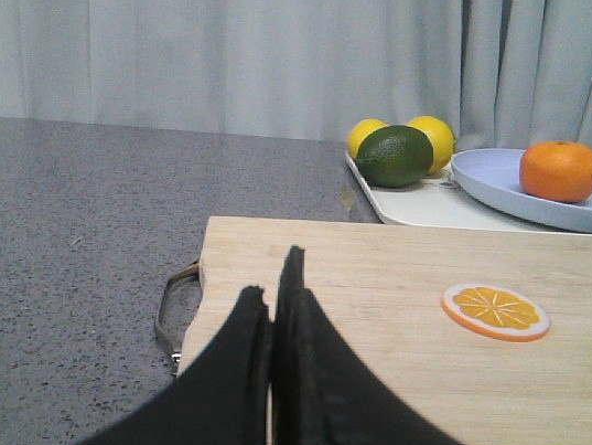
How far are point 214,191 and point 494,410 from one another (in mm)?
348

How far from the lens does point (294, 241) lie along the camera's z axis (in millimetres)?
385

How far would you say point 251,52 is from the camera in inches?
28.53

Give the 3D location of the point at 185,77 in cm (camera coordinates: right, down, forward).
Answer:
(-15.0, -19.7, 72.8)

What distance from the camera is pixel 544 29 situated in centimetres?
76.0

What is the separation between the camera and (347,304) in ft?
1.016

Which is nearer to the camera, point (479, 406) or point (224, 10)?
point (479, 406)

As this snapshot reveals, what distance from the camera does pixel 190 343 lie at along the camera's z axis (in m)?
0.258

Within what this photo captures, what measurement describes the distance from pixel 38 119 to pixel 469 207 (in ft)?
1.883

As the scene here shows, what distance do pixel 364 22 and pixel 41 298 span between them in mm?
567

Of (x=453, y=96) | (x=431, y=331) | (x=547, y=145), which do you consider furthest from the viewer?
(x=453, y=96)

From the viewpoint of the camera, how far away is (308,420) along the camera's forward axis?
0.248 feet

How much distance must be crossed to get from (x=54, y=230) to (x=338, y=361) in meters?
0.368

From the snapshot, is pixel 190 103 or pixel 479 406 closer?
pixel 479 406

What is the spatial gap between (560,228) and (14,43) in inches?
26.35

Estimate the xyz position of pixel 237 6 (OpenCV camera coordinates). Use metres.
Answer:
(-0.077, -0.283, 0.699)

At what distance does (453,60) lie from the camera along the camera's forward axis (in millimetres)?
734

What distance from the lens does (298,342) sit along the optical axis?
0.096m

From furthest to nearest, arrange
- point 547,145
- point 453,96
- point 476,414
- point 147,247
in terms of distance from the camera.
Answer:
point 453,96, point 547,145, point 147,247, point 476,414

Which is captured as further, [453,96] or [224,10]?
[453,96]

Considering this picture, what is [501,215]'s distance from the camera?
52.4cm

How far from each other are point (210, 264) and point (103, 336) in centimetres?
7.9

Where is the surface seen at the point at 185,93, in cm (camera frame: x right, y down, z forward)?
(-15.2, -17.8, 73.6)
